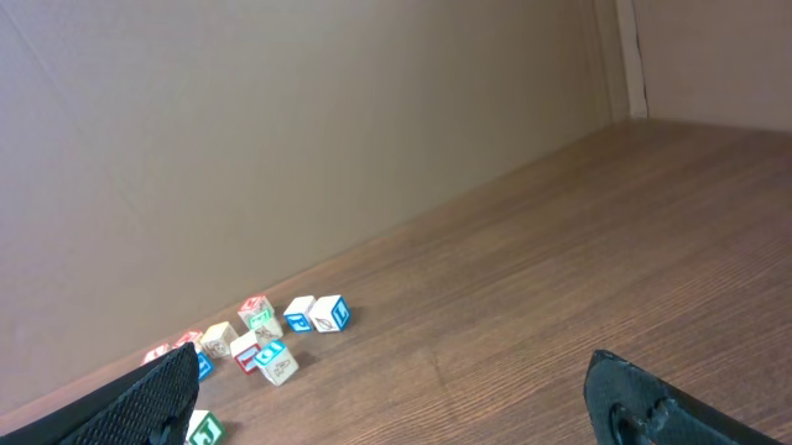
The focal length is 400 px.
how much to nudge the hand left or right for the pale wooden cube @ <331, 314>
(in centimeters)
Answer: Best guess: 7.1 cm to the left.
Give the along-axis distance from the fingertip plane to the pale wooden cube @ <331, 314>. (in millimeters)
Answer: Approx. 294 mm.
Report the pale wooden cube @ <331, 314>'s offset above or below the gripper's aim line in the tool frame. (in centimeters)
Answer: The gripper should go 21.1 cm down.
